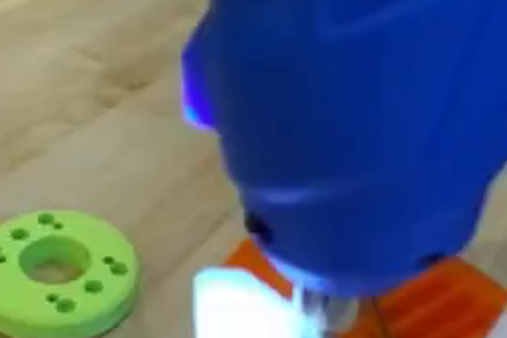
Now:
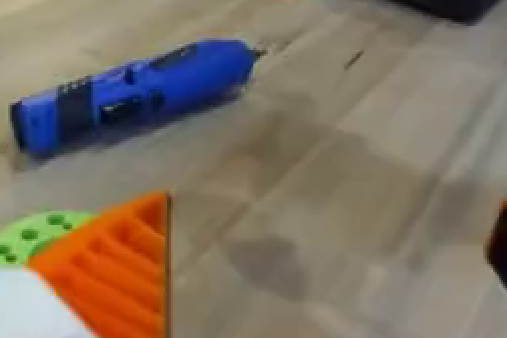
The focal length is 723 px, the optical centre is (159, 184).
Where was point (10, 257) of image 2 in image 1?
[0, 258]
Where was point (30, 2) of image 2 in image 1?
[20, 1]
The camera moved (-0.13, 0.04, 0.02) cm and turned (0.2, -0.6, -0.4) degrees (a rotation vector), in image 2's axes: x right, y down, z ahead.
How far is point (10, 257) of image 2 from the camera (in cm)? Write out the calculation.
Same point in image 1: (0, 258)
Lens distortion: small
Corrected for the turn = (0, 258) rotated by (-0.2, 0.6, 0.4) degrees = (7, 259)
Parallax in x = 7 - 10 = -3 px, too small to triangulate
Estimated depth: about 38.8 cm
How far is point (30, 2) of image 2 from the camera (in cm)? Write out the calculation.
Same point in image 1: (20, 1)
Lens distortion: small
Corrected for the turn = (20, 1) rotated by (-0.2, 0.6, 0.4) degrees = (29, 3)
Parallax in x = 29 - 30 = -1 px, too small to triangulate
Estimated depth: about 70.7 cm
